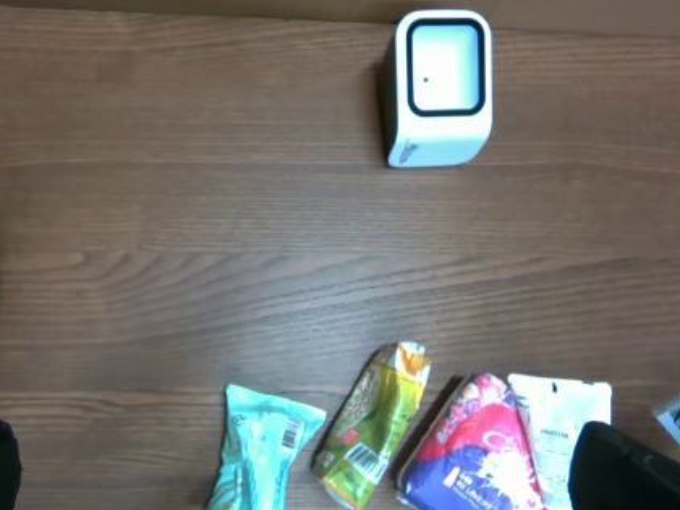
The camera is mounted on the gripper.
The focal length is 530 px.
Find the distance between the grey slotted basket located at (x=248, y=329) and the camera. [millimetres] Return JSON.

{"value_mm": null}

Does the teal packet located at (x=258, y=491) lie beyond 800 mm of the camera? Return JSON.

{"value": false}

What's the depth of the spot at (x=595, y=7) in this frame (millimetres)? Return JSON.

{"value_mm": 575}

